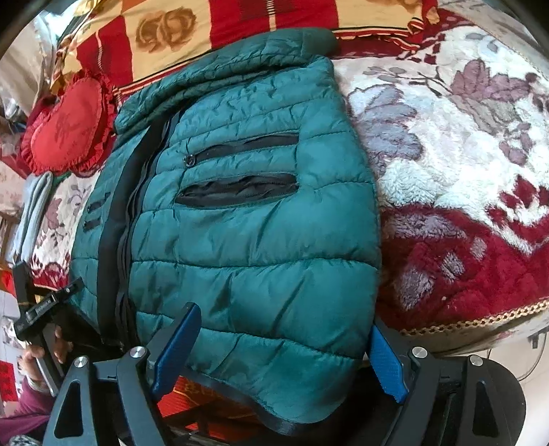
What's the distance from my viewpoint to the point at [104, 280] (mm)?
183 millimeters
Estimate depth: the point at [158, 86]. Report lengths in mm.
344 millimeters
What is the depth value of the point at [335, 363] (mm)?
86 millimeters
